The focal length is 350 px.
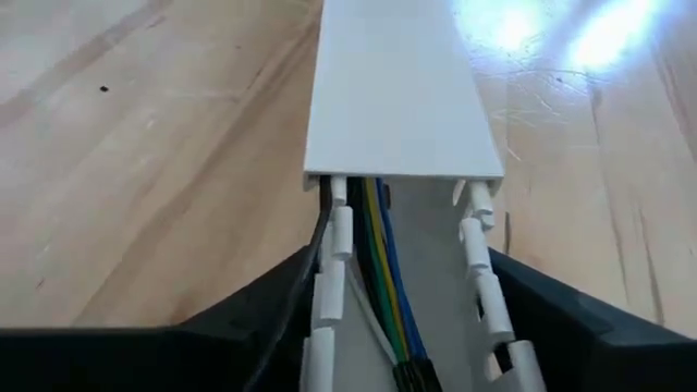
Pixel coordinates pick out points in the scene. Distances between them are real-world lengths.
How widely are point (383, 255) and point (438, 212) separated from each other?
0.041m

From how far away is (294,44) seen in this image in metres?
0.214

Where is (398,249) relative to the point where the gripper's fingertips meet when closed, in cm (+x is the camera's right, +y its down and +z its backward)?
(0.8, 0.0, -2.5)

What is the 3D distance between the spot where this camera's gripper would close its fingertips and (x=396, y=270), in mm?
9

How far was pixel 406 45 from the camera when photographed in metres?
0.138

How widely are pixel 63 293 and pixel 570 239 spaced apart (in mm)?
197

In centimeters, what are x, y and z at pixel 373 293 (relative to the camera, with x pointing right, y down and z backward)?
(0.7, 3.1, -11.6)

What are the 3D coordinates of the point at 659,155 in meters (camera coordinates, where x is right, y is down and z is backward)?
(0.160, -0.023, -0.181)

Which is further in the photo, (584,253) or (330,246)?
(584,253)

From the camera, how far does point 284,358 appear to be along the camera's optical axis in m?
0.071

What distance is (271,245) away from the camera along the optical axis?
139mm

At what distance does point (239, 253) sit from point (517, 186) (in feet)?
0.415

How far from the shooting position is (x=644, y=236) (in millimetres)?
152

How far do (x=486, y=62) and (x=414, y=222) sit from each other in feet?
0.437

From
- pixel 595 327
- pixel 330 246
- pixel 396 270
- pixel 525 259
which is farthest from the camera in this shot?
pixel 525 259

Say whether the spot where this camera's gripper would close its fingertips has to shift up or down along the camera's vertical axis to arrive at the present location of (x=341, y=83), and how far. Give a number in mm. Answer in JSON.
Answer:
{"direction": "up", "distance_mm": 59}

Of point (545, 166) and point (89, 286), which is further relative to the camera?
point (545, 166)

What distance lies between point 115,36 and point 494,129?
0.733ft

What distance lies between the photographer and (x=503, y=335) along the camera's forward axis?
73mm

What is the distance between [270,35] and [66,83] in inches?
4.42

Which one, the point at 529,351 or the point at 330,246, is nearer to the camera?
the point at 529,351

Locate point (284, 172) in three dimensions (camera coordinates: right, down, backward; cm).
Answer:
(-3.0, -1.2, -16.0)

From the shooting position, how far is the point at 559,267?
5.55 inches

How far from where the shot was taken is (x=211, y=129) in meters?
0.171

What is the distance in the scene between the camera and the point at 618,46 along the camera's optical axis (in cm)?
23.9

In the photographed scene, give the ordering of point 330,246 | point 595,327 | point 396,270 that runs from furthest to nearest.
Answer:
point 396,270
point 330,246
point 595,327

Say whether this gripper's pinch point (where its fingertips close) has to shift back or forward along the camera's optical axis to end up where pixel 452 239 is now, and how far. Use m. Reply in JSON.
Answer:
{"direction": "forward", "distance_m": 0.028}
